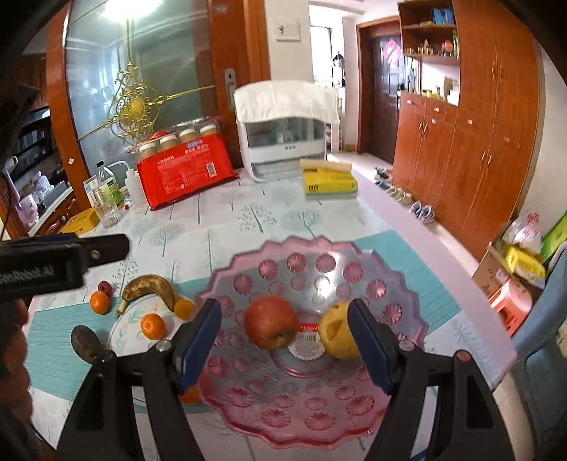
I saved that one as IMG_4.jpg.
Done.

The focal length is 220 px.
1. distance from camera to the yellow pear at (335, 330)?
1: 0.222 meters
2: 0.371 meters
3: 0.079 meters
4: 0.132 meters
1: 0.222 meters
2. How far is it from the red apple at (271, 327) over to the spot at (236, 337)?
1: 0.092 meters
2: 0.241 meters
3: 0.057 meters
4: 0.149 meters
3: 0.057 meters
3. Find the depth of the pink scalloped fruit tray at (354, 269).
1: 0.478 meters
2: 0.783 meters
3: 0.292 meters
3: 0.292 meters
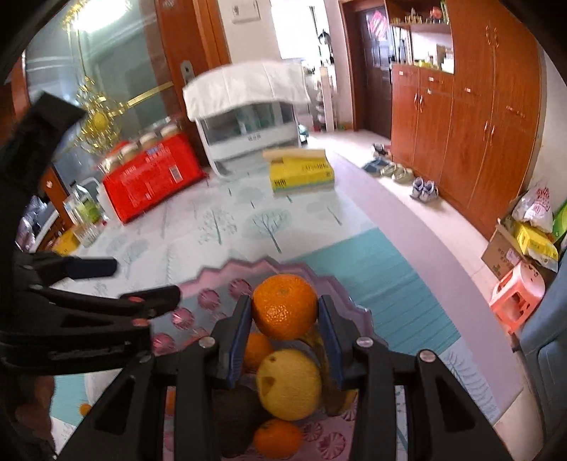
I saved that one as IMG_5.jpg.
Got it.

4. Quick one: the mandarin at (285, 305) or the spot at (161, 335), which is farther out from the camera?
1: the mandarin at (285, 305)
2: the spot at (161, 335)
2: the spot at (161, 335)
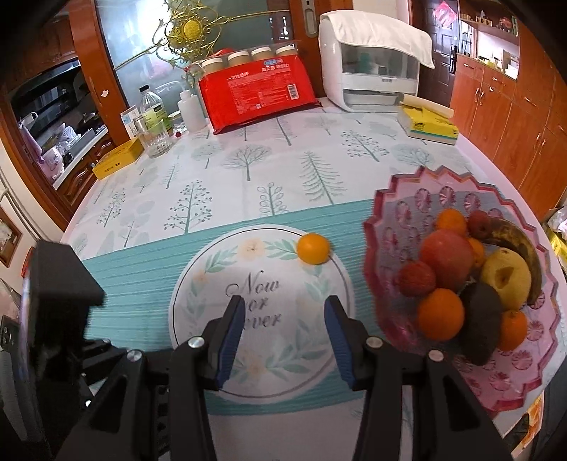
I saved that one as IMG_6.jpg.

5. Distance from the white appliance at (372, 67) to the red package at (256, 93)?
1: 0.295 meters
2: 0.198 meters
1: 0.295 meters
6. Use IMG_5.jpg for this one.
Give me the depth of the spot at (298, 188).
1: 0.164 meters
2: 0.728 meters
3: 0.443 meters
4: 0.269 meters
3: 0.443 meters
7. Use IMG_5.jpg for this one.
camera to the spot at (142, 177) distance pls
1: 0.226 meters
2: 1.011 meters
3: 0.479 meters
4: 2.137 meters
3: 0.479 meters
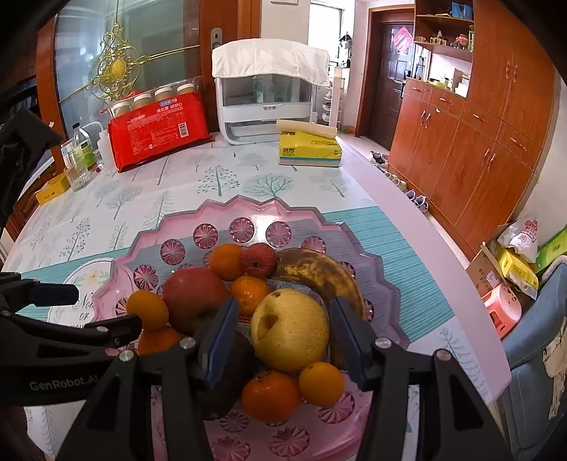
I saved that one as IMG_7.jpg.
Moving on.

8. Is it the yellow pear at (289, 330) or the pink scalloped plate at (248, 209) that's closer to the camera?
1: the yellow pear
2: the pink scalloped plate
1: the yellow pear
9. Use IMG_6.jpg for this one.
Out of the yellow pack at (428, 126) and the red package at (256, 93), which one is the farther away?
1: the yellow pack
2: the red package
2: the red package
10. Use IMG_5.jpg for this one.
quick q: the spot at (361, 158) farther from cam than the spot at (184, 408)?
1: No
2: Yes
2: Yes
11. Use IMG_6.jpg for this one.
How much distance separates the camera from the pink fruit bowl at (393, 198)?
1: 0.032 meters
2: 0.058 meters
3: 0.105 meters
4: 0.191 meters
4: 0.191 meters
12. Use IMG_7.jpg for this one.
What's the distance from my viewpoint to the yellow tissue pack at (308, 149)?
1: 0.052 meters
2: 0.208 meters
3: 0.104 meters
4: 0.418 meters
4: 0.418 meters
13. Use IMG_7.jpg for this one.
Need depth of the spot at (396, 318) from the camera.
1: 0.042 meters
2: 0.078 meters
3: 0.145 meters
3: 0.145 meters
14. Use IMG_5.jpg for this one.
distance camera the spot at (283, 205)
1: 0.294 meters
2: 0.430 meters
2: 0.430 meters
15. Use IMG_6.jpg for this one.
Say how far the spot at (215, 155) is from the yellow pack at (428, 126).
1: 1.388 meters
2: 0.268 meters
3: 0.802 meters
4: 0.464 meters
4: 0.464 meters
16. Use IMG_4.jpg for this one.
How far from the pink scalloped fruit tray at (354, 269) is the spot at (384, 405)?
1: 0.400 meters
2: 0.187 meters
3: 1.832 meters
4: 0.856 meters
2: 0.187 meters
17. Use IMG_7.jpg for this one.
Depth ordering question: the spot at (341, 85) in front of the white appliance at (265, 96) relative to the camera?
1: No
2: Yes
1: No
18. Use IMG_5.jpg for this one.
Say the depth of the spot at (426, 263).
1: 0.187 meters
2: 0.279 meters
2: 0.279 meters
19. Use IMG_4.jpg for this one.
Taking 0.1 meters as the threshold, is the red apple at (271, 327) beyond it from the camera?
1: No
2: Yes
2: Yes
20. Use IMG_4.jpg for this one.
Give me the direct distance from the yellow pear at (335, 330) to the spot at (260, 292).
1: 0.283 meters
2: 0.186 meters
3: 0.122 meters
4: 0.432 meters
3: 0.122 meters
